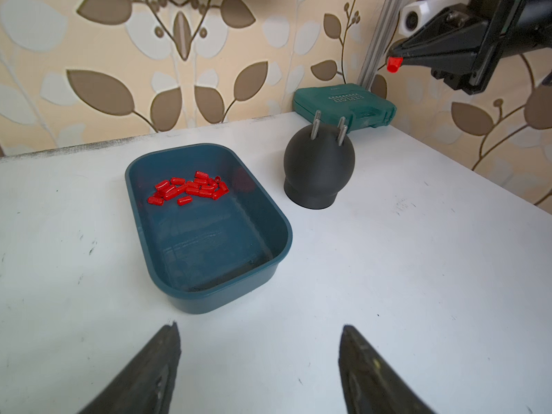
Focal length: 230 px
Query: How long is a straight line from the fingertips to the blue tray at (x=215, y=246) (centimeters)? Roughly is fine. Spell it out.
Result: Twenty-four centimetres
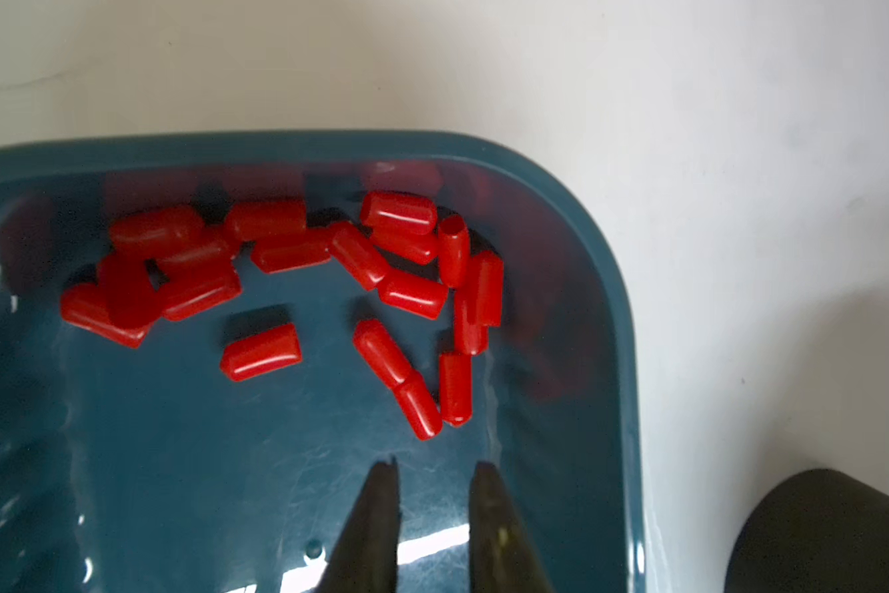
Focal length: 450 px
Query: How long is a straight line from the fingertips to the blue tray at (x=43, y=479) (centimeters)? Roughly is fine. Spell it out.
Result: Twelve centimetres
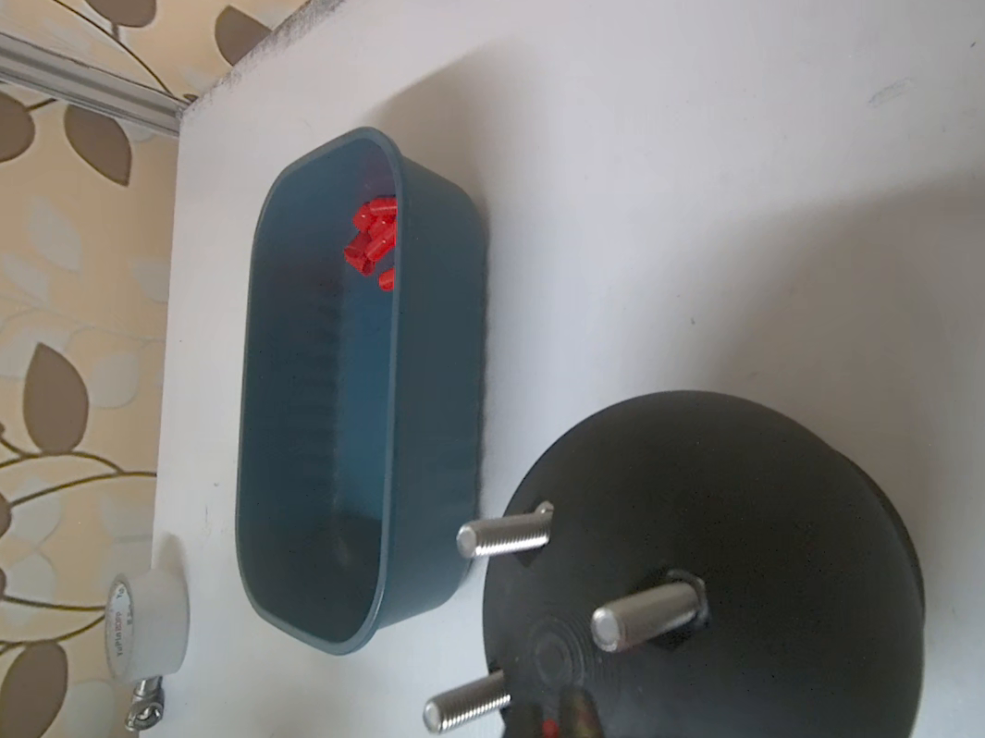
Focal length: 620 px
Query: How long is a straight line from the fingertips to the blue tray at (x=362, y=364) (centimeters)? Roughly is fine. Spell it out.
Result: Thirty-five centimetres
